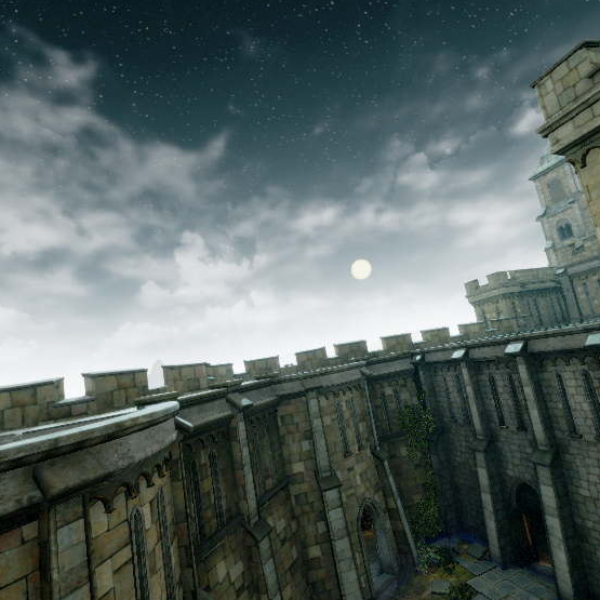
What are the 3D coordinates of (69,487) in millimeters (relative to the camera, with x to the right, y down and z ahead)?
(-3187, 2608, 4628)

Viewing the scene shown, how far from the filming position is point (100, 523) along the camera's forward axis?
18.1ft

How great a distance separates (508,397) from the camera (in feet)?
52.8

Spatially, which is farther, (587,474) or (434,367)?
(434,367)

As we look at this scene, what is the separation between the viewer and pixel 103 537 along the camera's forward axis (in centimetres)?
552

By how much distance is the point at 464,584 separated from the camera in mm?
15028

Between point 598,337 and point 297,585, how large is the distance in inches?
580

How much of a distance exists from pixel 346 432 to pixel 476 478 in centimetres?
767

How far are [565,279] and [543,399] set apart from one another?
18.1 m

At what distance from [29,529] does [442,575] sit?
59.7 feet

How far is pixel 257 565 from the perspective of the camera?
11.6m

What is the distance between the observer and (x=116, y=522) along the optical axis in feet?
19.0

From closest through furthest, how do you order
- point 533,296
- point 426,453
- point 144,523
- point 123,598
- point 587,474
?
point 123,598 < point 144,523 < point 587,474 < point 426,453 < point 533,296

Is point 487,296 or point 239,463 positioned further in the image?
point 487,296

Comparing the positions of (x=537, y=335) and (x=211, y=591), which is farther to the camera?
(x=537, y=335)

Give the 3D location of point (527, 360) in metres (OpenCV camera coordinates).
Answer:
(9.60, 2.64, 14.69)

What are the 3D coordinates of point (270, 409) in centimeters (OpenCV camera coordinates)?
(-134, 505, 1555)

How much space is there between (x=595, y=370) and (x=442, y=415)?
350 inches

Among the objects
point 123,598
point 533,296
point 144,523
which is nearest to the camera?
point 123,598

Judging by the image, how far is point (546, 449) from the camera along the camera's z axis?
14.1 meters

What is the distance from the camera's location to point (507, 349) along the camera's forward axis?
15175mm

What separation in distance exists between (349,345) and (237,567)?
15.5m

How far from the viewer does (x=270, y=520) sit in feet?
44.3
